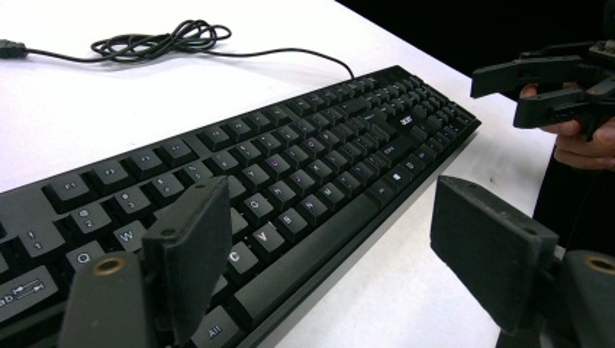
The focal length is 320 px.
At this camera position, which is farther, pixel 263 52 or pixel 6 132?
pixel 263 52

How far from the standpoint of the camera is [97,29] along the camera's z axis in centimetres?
29.7

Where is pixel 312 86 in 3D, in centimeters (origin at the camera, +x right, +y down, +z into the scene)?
(0.5, -9.5, 33.8)

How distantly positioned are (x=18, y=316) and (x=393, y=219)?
0.678ft

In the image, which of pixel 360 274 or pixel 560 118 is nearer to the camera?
pixel 360 274

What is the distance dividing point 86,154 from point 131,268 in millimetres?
171

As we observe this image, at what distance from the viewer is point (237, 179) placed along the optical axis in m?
0.189

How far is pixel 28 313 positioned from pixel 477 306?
0.231 m

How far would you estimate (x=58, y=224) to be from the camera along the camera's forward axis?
14.0cm

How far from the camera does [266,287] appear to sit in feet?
0.493

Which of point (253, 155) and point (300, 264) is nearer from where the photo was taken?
point (300, 264)

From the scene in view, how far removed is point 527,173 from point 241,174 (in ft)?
1.050

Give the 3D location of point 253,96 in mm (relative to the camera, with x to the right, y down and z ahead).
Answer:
(-51, -73, 294)

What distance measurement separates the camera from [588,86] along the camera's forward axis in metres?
0.268

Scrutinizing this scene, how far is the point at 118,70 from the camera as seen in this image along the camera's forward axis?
0.865ft

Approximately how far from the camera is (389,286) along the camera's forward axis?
193 millimetres

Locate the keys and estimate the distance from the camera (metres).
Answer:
(225, 161), 0.194 metres

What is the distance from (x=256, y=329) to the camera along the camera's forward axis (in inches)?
5.47
